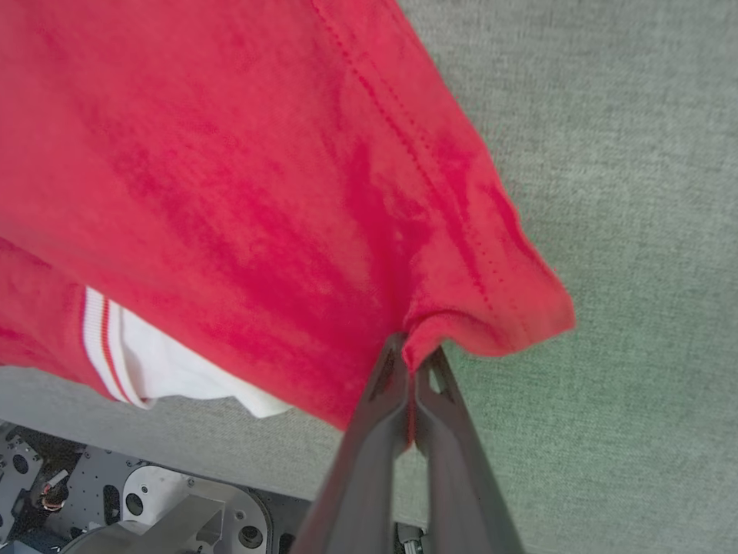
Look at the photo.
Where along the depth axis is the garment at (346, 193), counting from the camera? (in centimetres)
11.0 centimetres
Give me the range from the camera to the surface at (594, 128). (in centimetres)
9.8 centimetres
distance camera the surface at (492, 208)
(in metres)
0.098 metres
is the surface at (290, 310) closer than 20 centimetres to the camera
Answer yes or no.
yes
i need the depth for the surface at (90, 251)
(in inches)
4.8 inches
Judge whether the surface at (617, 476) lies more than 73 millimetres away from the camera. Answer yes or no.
yes
